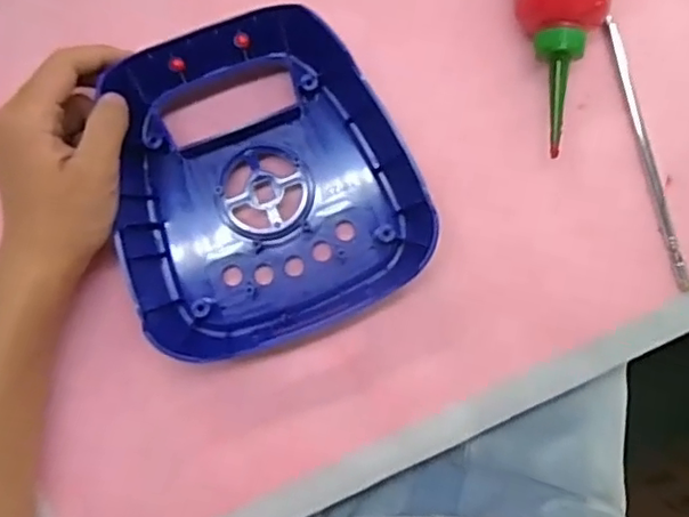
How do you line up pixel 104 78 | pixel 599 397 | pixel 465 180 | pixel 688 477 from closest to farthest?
pixel 104 78
pixel 465 180
pixel 599 397
pixel 688 477

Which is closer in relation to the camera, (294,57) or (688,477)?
(294,57)

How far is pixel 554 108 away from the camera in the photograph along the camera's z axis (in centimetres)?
39.2

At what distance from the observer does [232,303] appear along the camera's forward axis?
391 mm

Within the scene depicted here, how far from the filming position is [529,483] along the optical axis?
0.544 metres

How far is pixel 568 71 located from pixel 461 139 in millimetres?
82

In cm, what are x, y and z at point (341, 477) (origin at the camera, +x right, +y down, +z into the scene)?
(-0.1, 12.5, 39.8)

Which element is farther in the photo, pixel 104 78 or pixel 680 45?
pixel 680 45

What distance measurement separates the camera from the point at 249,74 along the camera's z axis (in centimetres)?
39.0

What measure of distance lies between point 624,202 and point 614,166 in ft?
0.078

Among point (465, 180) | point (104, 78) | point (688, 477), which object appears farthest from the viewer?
point (688, 477)

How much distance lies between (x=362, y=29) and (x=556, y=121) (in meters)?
0.135

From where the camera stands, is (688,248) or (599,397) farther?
(599,397)

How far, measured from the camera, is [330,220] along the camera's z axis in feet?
1.312

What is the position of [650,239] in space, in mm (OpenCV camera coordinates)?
(192, -13, 413)

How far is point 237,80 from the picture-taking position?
39.0 centimetres

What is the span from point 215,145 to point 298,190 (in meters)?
0.055

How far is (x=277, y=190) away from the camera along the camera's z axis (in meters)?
0.398

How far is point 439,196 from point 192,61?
164 millimetres

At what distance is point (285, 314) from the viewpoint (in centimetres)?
39.3

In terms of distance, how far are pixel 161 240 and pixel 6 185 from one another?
0.085m

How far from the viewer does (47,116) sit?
34.0cm

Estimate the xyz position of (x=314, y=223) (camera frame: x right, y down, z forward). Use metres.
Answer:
(-0.017, -0.022, 0.400)
